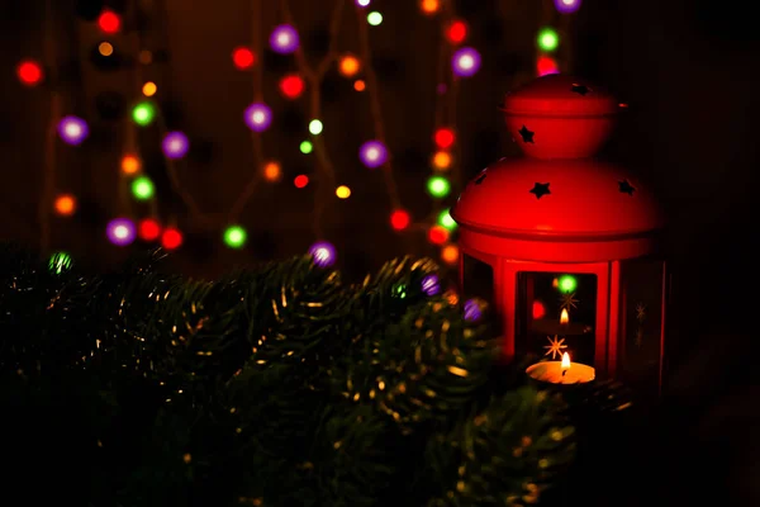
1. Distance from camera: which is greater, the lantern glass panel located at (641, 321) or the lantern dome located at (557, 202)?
The lantern glass panel
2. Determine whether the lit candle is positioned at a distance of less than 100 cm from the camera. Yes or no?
Yes
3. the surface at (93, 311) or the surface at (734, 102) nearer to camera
The surface at (93, 311)
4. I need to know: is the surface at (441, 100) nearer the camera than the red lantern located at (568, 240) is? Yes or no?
No
